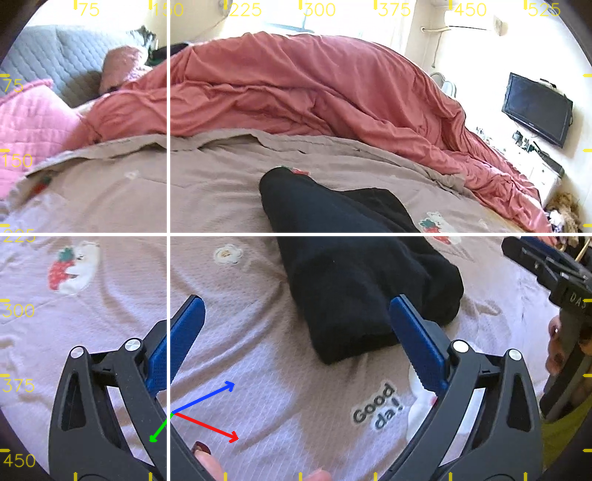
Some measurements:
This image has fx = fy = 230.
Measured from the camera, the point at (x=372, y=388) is 147 millimetres away.
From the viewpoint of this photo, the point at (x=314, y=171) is 427 millimetres away.
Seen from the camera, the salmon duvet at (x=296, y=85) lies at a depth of 497 millimetres.
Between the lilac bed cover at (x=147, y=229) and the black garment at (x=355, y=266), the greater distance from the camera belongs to the lilac bed cover.
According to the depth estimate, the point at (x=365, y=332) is 144 millimetres from the camera.
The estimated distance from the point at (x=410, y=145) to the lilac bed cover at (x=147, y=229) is 659 millimetres.
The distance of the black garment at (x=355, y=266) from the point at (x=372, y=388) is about 104 millimetres.
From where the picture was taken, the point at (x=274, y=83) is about 482 millimetres away.
